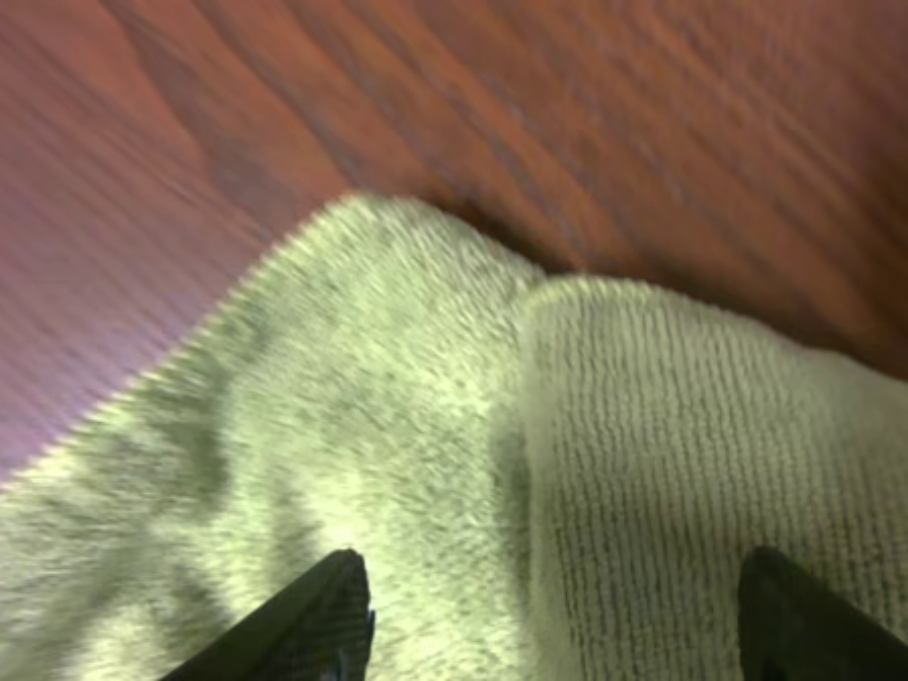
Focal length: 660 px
How much distance separates the camera from the cloth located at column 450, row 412? Answer in a sentence. The range from the camera to the cloth is 13.3 cm.
Shift the hand to face the cloth: how much over and up or down? Answer in a sentence. Along its own axes, the gripper should go toward the cloth by 1.9 cm to the left and 0.6 cm up.
